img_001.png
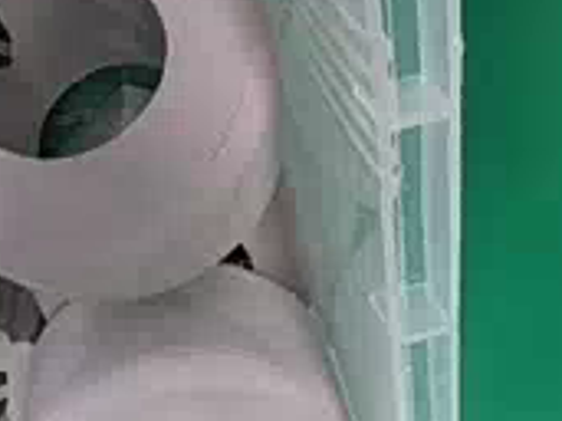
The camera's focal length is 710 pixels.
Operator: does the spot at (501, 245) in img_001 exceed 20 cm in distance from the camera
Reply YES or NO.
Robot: YES.
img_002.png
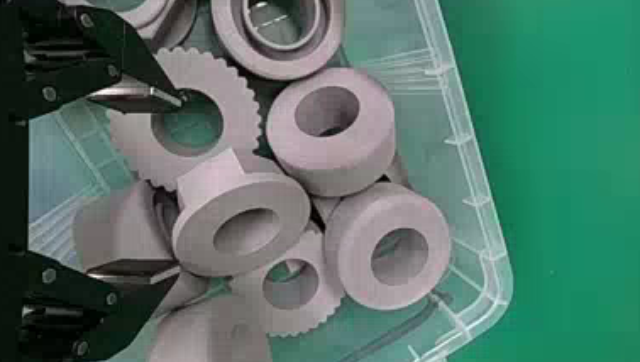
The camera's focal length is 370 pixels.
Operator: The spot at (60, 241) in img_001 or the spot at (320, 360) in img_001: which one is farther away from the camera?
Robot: spot at (320, 360) in img_001
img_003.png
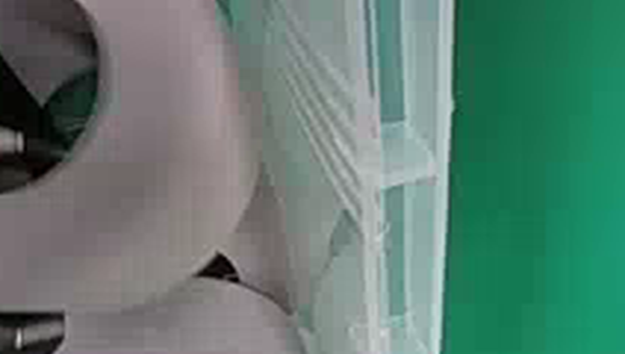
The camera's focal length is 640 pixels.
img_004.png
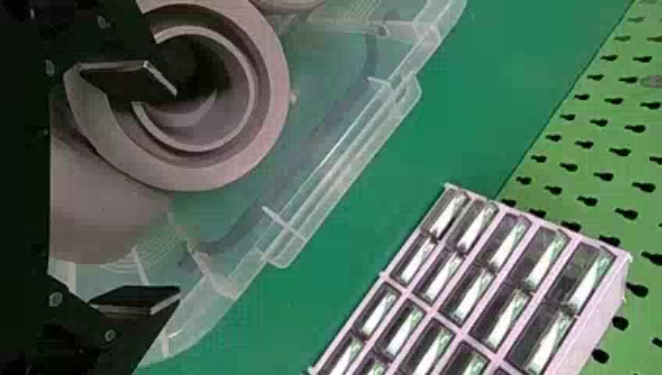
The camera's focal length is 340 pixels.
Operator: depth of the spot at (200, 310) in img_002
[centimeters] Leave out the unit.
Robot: 25.1
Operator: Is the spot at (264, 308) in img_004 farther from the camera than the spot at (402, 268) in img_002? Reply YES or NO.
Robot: YES.
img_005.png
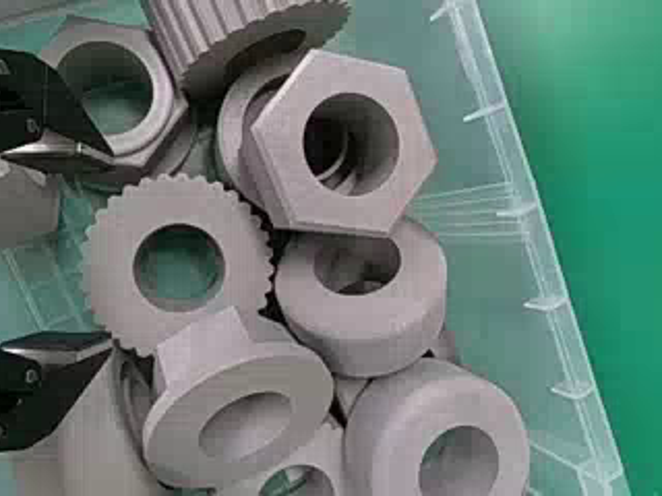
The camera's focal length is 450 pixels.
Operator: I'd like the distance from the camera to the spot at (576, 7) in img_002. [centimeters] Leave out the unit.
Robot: 39.3
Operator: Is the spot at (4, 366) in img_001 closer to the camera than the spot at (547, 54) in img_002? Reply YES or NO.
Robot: YES.
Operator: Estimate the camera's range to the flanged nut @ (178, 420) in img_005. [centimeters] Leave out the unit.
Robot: 19.6
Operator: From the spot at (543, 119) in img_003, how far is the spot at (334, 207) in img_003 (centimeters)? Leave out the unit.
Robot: 19.6
